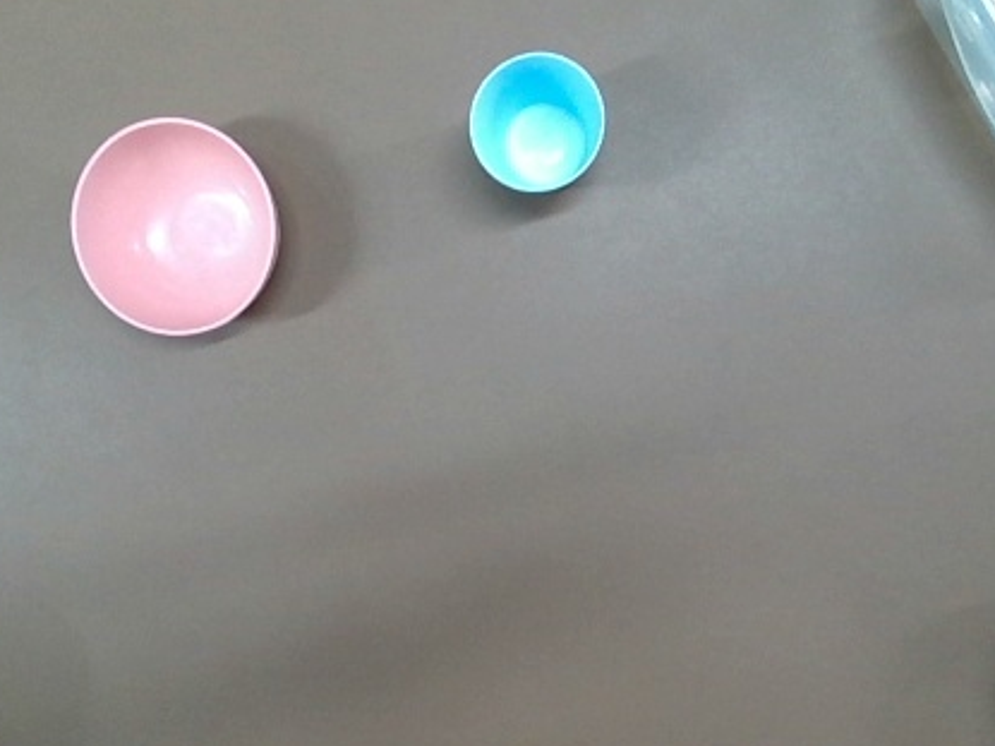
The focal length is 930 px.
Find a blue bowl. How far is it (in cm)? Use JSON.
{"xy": [535, 116], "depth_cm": 59.5}
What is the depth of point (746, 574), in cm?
63.0
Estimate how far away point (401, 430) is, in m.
0.642
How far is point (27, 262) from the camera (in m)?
0.653
